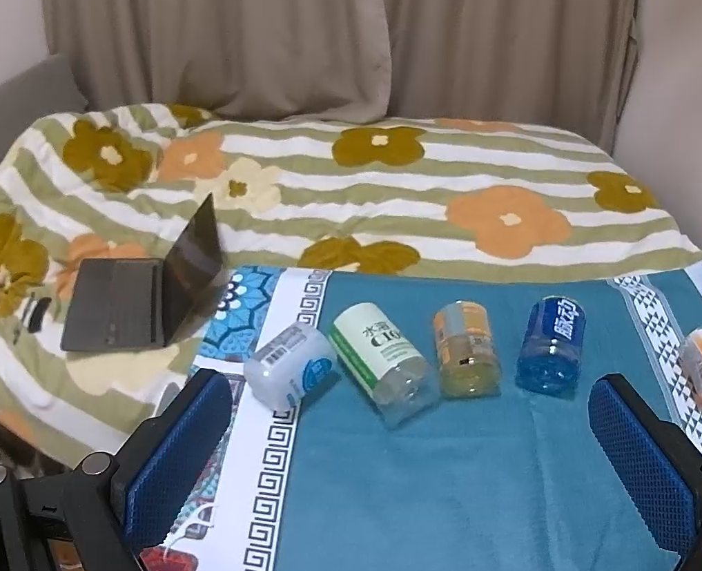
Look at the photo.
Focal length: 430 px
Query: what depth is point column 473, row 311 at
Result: 41.0 centimeters
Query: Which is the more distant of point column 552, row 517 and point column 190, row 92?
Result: point column 190, row 92
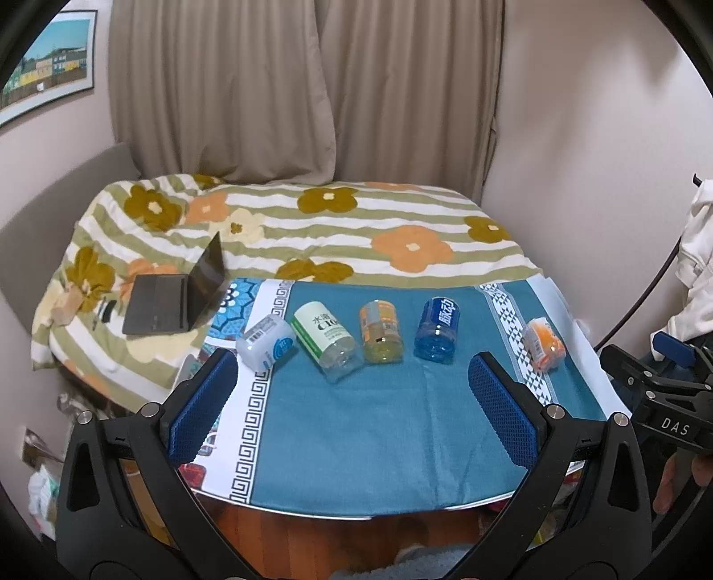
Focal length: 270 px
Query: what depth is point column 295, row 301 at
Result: 49.3 centimeters
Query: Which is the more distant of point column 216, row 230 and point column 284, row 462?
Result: point column 216, row 230
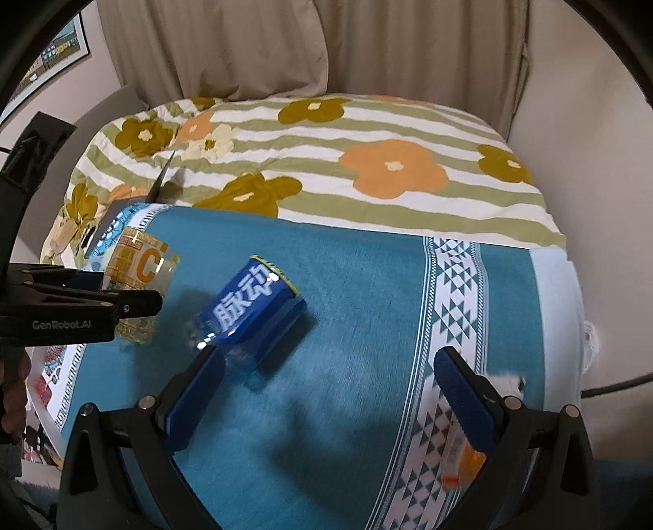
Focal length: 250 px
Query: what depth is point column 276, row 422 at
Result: 17.6 centimeters
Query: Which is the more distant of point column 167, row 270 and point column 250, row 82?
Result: point column 250, row 82
